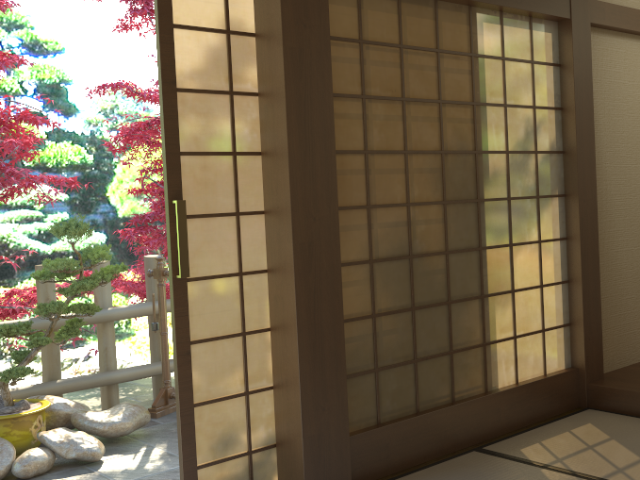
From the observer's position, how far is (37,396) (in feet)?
17.5

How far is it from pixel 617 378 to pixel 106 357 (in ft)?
11.1

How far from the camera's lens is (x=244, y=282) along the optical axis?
3.52 meters

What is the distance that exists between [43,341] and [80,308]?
0.32 m

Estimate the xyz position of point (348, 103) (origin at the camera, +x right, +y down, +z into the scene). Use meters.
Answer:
(0.13, -0.61, 3.73)

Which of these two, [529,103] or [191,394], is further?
[529,103]

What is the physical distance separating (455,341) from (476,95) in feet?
4.16

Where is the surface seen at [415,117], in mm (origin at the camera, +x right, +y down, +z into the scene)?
(458, -589, 3990)

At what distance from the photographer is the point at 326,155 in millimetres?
3529

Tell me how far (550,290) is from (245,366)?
2.01 meters

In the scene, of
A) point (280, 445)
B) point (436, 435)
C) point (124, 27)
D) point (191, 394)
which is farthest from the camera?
point (124, 27)

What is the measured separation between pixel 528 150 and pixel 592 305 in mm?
1003

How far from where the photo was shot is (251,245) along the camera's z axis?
139 inches

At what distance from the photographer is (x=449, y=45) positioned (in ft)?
13.6

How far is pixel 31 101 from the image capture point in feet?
29.9

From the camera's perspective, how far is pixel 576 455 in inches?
154

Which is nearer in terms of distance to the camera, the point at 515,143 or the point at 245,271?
the point at 245,271

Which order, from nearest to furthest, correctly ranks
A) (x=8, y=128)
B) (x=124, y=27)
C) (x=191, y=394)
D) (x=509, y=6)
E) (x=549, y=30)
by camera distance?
(x=191, y=394)
(x=509, y=6)
(x=549, y=30)
(x=8, y=128)
(x=124, y=27)

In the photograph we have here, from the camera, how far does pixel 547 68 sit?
4650 millimetres

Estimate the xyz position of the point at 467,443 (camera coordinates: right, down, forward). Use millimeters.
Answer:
(741, 1019, 4169)

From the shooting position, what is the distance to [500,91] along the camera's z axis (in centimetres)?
439

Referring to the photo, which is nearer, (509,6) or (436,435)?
(436,435)

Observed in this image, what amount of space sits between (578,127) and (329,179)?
1.88 metres
